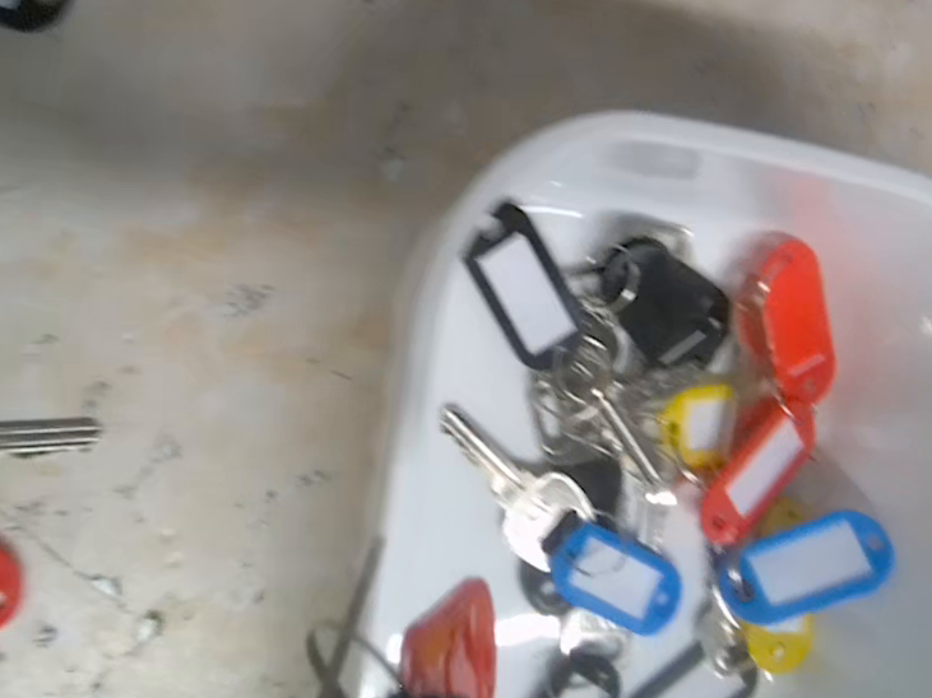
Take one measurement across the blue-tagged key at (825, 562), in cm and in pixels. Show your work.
True span: about 5.0 cm
Opposite edges: (724, 601), (889, 539)
Apparent span = sqrt((889 - 724)^2 + (601 - 539)^2) = 176 px
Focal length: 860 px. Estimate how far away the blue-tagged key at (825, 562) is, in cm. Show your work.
Distance from the camera = focal length * true span / apparent span = 860 * 5.0 / 176 = 24.4 cm
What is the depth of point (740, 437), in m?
0.26
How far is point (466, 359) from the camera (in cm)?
23.6
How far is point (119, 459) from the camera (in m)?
0.22
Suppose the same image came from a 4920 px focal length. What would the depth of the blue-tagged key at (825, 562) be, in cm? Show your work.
Distance from the camera = focal length * true span / apparent span = 4920 * 5.0 / 176 = 139.8 cm
